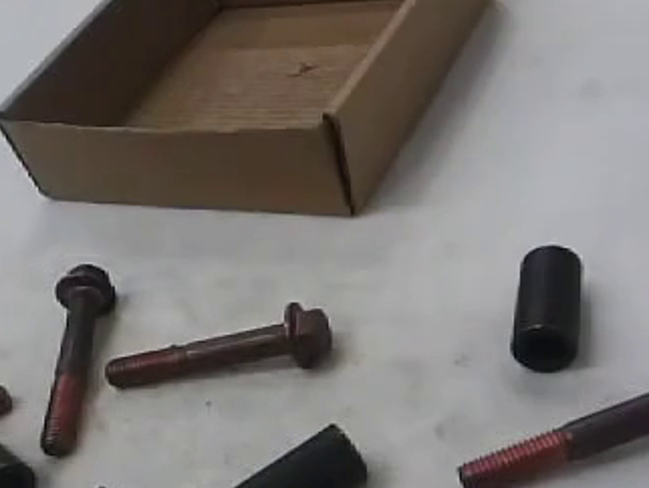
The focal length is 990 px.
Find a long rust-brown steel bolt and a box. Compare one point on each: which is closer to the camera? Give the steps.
Long rust-brown steel bolt: at (301, 339), depth: about 29.5 cm
Box: at (242, 77), depth: about 43.6 cm
Depths: 29.5 < 43.6
Closer: long rust-brown steel bolt
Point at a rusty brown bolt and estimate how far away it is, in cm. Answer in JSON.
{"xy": [85, 291], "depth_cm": 34.0}
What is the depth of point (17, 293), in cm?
37.2
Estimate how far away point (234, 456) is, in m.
0.284
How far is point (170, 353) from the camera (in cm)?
31.3
